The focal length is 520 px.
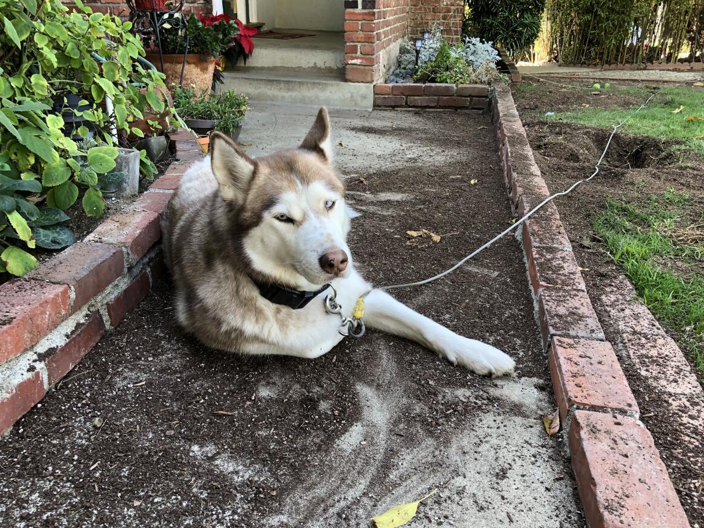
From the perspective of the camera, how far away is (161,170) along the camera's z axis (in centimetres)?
350

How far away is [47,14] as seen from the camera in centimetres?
257

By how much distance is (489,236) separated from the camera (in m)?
3.37

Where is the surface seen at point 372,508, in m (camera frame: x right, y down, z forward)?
(0.06, 0.75, 1.59)

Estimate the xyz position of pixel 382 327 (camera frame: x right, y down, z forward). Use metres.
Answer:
(0.15, 0.30, 2.44)

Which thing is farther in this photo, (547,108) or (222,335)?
(547,108)

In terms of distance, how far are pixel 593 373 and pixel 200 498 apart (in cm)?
144

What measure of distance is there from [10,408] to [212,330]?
0.75 meters

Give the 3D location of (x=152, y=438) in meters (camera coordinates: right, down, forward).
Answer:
(-0.71, 0.62, 1.83)

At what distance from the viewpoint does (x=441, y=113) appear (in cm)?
659

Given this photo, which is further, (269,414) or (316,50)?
(316,50)

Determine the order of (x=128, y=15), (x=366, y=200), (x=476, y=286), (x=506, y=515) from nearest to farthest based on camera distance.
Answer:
1. (x=506, y=515)
2. (x=476, y=286)
3. (x=366, y=200)
4. (x=128, y=15)

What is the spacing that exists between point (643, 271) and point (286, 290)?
1930 mm

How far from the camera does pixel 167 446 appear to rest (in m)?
1.80

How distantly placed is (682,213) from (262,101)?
5.08 meters

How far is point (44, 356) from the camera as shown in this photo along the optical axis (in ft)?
6.42

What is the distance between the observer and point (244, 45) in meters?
6.48

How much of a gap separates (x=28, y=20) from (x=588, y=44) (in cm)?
1110

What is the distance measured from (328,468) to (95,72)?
91.0 inches

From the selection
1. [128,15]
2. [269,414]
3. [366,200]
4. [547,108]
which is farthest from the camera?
[547,108]

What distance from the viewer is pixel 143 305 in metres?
2.59

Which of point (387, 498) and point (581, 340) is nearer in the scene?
point (387, 498)

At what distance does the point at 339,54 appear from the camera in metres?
7.22
